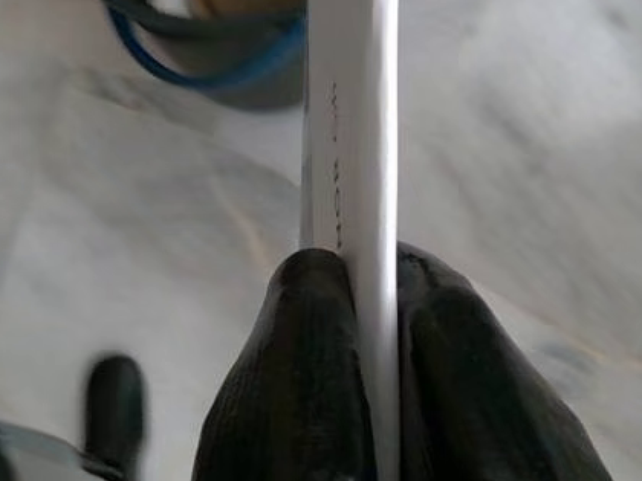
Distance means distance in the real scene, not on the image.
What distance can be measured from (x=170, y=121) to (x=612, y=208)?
490 mm

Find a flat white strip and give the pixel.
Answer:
(353, 58)

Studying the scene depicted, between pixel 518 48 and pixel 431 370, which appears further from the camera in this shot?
pixel 518 48

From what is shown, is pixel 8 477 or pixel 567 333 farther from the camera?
pixel 567 333

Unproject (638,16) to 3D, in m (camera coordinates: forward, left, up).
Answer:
(0.705, -0.346, 0.247)

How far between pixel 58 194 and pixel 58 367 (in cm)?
19.9

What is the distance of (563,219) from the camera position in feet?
2.221

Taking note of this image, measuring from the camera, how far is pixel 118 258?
687mm

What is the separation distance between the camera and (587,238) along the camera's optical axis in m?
0.674

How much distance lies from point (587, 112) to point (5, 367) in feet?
2.314

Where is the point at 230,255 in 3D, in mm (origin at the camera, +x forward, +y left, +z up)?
(683, 102, -17)

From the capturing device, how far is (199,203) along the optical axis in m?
0.690

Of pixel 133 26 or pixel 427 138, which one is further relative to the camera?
pixel 427 138

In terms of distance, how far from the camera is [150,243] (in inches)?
27.08

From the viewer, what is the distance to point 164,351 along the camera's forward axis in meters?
0.675

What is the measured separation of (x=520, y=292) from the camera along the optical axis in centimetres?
66.9

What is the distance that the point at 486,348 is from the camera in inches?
2.65

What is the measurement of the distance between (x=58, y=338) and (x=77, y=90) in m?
0.297
